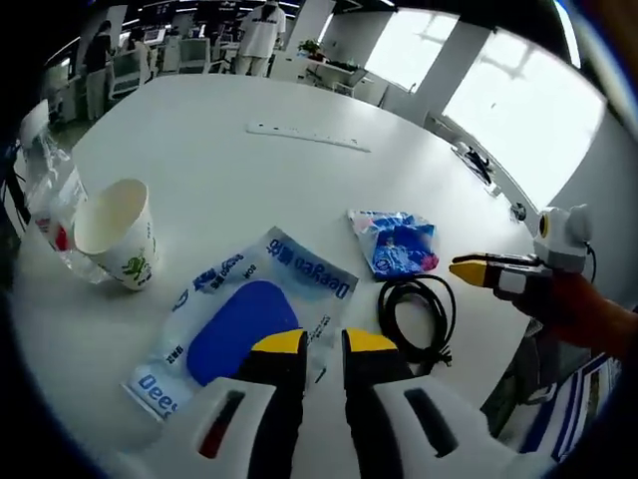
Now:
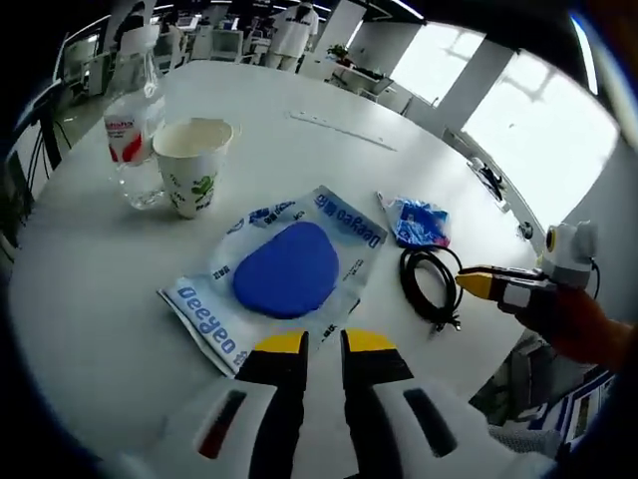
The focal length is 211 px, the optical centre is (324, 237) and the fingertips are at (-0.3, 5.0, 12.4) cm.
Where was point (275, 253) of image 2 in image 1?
[227, 323]
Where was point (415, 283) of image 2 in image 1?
[396, 327]
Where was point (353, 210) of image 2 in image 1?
[313, 256]
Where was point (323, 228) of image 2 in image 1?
[278, 284]
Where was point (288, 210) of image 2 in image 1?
[236, 267]
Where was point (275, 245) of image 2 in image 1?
[226, 314]
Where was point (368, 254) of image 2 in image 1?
[335, 308]
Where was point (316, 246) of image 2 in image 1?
[272, 307]
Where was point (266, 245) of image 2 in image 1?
[217, 316]
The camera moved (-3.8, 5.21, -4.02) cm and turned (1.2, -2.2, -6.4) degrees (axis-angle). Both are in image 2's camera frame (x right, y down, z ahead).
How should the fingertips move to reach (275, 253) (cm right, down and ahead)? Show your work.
In image 1: (227, 323)
Lens distortion: too large to triangulate
Depth by eye ~ 18.7 cm
Right of the camera ~ -4.5 cm
Down from the camera ~ 1.4 cm
Offset = (right, down, depth) - fingertips = (-4.5, 1.4, 18.7) - (-0.3, 5.0, 12.4) = (-4.2, -3.6, 6.3) cm
If I closed now, would that point be between the fingertips? no
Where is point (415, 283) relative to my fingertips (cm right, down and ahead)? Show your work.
In image 1: (396, 327)
Lens distortion: too large to triangulate
Depth by eye ~ 23.1 cm
Right of the camera ~ 10.8 cm
Down from the camera ~ 5.5 cm
Offset = (right, down, depth) - fingertips = (10.8, 5.5, 23.1) - (-0.3, 5.0, 12.4) = (11.1, 0.5, 10.7) cm
If I closed now, would that point be between the fingertips? no
